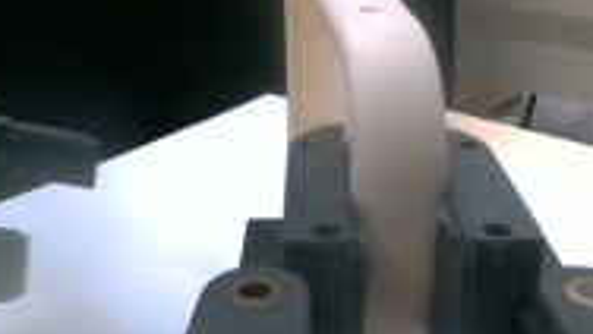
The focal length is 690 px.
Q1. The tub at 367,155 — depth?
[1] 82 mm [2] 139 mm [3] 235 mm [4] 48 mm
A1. [1] 82 mm

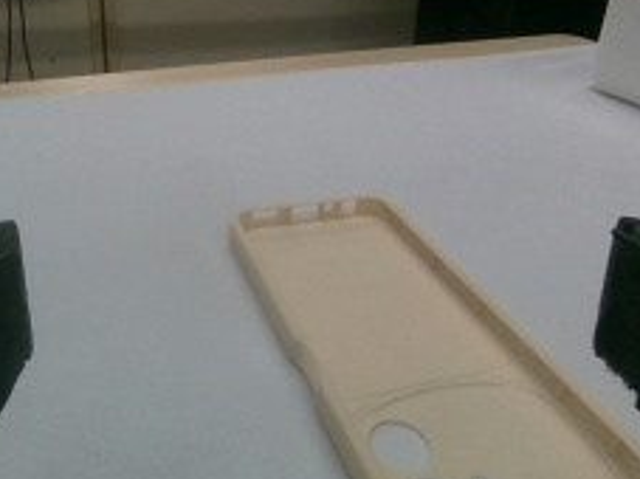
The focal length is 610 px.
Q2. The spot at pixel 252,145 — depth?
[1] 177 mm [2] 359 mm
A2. [2] 359 mm

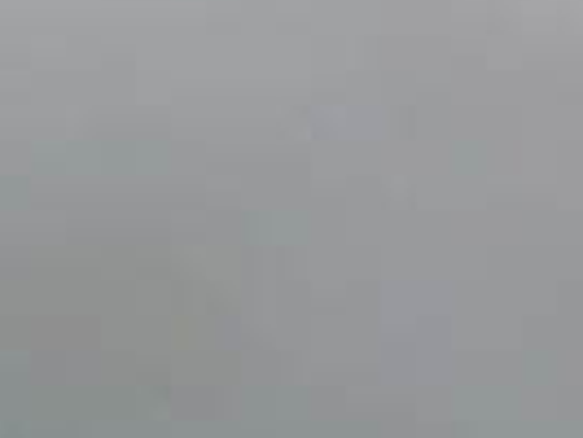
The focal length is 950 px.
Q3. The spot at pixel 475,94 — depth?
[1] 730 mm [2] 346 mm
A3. [2] 346 mm

